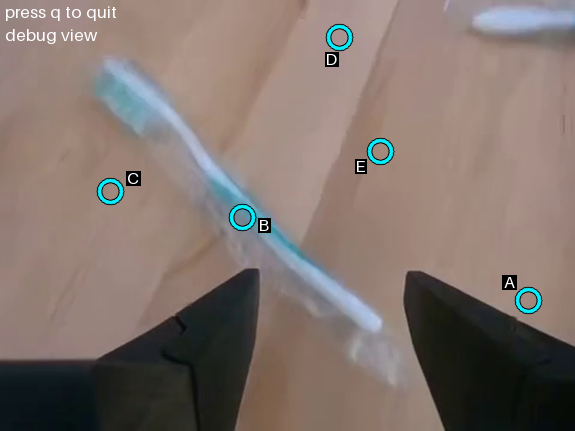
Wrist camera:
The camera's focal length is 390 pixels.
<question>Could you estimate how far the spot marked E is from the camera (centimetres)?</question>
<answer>18.3 cm.</answer>
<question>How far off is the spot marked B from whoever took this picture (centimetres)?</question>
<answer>16.4 cm.</answer>
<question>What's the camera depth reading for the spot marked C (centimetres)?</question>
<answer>16.3 cm.</answer>
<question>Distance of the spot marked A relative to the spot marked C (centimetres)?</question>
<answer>18.4 cm.</answer>
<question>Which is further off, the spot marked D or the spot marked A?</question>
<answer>The spot marked D.</answer>
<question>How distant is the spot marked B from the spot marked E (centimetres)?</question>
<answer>7.2 cm.</answer>
